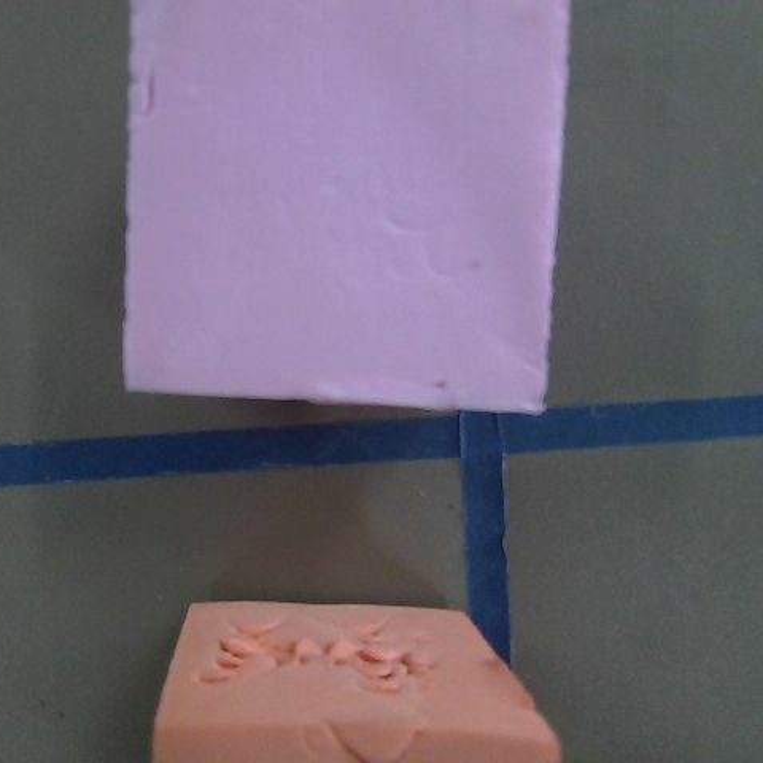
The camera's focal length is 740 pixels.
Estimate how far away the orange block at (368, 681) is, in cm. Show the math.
True size: about 6.1 cm
Edges: (166, 681), (518, 681)
Apparent size = 518 - 166 = 352 px
Depth = focal length * true size / apparent size = 740 * 6.1 / 352 = 12.8 cm
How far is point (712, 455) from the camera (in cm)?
16.8
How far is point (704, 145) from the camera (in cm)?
16.2
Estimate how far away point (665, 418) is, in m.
0.167
